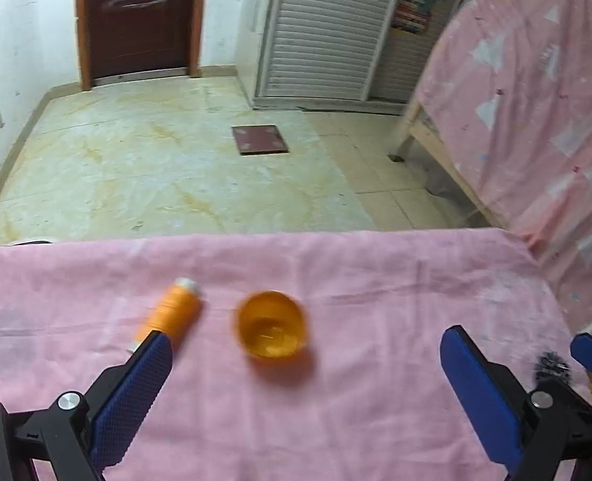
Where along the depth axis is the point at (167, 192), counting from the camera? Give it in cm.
Depth: 130.8 centimeters.
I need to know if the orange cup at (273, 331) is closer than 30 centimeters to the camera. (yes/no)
Yes.
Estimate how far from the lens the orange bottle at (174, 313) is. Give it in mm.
174 millimeters, roughly.
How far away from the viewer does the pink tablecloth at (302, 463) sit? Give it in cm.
The pink tablecloth at (302, 463) sits about 14.3 centimeters away.
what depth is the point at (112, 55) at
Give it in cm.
177.9 centimeters or so.
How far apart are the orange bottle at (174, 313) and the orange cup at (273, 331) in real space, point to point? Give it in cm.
I'd say 5.9 centimeters.
